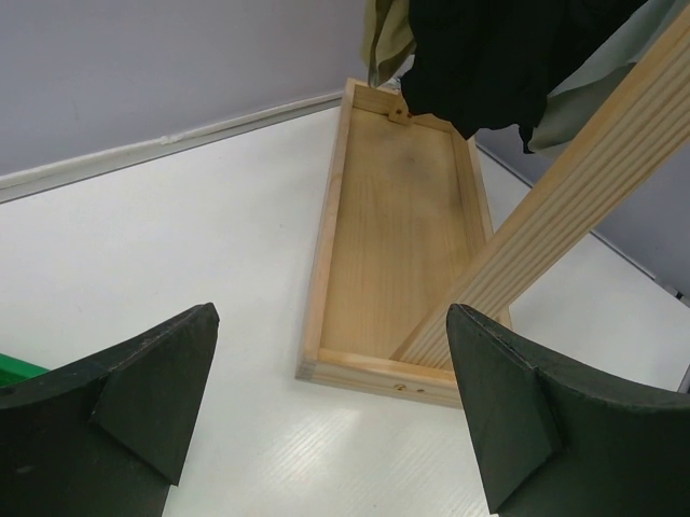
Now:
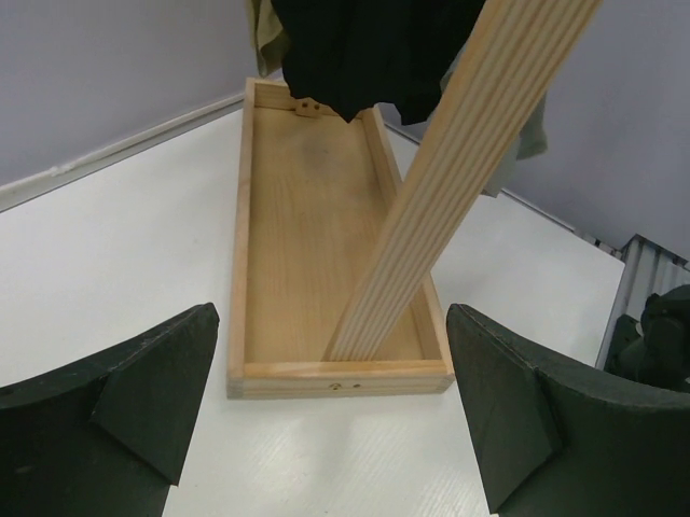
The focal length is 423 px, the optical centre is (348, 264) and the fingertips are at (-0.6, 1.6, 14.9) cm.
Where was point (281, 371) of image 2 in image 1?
[353, 361]
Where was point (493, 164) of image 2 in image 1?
[622, 195]
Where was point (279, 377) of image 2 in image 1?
[350, 367]
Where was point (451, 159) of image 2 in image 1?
[581, 185]
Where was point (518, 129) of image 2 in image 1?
[659, 165]
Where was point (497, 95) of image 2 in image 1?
[649, 127]
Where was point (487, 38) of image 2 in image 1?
[657, 70]
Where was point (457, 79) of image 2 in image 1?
[610, 106]
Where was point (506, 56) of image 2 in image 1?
[671, 90]
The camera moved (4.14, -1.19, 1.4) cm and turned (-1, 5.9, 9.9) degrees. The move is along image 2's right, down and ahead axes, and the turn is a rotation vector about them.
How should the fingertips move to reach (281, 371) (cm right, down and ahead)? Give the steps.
In image 1: (353, 361)
Lens distortion: small
Corrected for the turn = (353, 361) rotated by (1, -5.9, -9.9) degrees = (326, 355)
Shift in x = 326 − 281 = 45 px
Pixels from centre = 326 − 348 = -22 px
Depth = (focal length × move right − pixels from centre × move ahead) ÷ shift = (423 × 4.14 − (-22) × 1.4) ÷ 45 = (1751.22 − (-30.8)) ÷ 45 = 1782.02 ÷ 45 = 39.6 cm
Right of the camera = (x − centre x) × depth ÷ focal length = (281 − 348) × 39.6 ÷ 423 = -6.3 cm
Down from the camera = (y − centre y) × depth ÷ focal length = (371 − 264) × 39.6 ÷ 423 = 10.0 cm
From the fingertips = (right, down, depth) − fingertips = (-6.3, 10.0, 39.6) − (-0.6, 1.6, 14.9) = (-5.7, 8.4, 24.7) cm
Would the fingertips close on that exact spot? no
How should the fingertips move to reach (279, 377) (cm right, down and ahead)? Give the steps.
In image 1: (350, 367)
Lens distortion: small
Corrected for the turn = (350, 367) rotated by (1, -5.9, -9.9) degrees = (324, 361)
Shift in x = 324 − 279 = 45 px
Pixels from centre = 324 − 348 = -24 px
Depth = (focal length × move right − pixels from centre × move ahead) ÷ shift = (423 × 4.14 − (-24) × 1.4) ÷ 45 = (1751.22 − (-33.6)) ÷ 45 = 1784.82 ÷ 45 = 39.7 cm
Right of the camera = (x − centre x) × depth ÷ focal length = (279 − 348) × 39.7 ÷ 423 = -6.5 cm
Down from the camera = (y − centre y) × depth ÷ focal length = (377 − 264) × 39.7 ÷ 423 = 10.6 cm
From the fingertips = (right, down, depth) − fingertips = (-6.5, 10.6, 39.7) − (-0.6, 1.6, 14.9) = (-5.9, 9.0, 24.8) cm
Would the fingertips close on that exact spot? no
